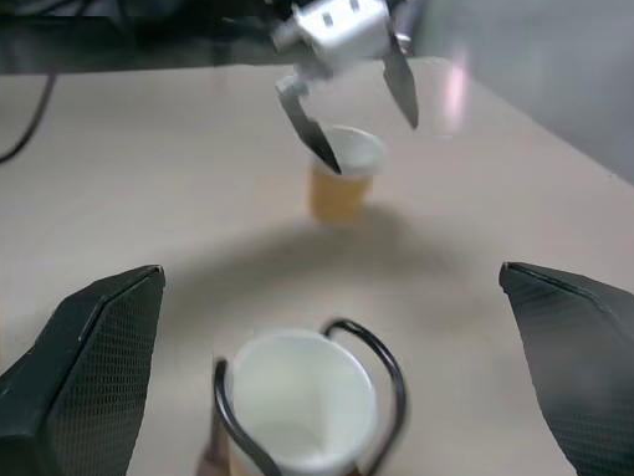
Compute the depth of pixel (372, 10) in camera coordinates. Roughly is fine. 28 cm
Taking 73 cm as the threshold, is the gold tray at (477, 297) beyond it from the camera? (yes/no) no gold tray in this image
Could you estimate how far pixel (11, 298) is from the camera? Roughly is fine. 37 cm
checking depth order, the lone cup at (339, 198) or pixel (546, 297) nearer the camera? pixel (546, 297)
